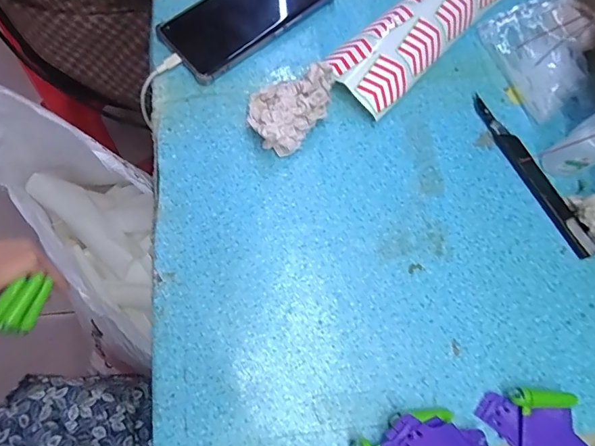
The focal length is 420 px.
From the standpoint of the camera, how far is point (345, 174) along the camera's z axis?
1.202 feet

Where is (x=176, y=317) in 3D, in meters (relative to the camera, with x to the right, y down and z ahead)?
(-0.093, 0.073, 0.315)

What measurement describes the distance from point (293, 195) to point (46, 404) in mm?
322

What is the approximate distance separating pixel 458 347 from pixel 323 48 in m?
0.293

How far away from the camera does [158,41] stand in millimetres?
391

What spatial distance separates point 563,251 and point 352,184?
0.180 m

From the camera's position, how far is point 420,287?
34.0cm

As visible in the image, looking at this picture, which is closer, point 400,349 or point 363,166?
point 400,349

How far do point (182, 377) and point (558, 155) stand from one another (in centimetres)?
35.0

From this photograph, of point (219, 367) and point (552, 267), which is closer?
point (219, 367)

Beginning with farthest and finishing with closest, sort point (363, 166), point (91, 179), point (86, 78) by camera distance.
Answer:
1. point (91, 179)
2. point (86, 78)
3. point (363, 166)

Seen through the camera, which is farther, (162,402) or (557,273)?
(557,273)

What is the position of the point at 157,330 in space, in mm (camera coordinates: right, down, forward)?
(-107, 82, 311)

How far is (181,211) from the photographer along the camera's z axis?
0.344 meters

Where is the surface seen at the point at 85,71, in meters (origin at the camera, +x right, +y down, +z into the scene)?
(-0.285, -0.204, 0.543)

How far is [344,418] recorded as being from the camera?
304 millimetres

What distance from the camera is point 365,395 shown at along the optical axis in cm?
31.1

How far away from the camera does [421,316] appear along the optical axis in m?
0.333

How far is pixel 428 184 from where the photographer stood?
37.0 centimetres

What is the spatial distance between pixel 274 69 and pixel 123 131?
603mm

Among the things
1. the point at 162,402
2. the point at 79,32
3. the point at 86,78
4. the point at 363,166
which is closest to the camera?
the point at 162,402

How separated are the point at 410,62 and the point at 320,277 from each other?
210mm

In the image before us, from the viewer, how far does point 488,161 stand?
381mm
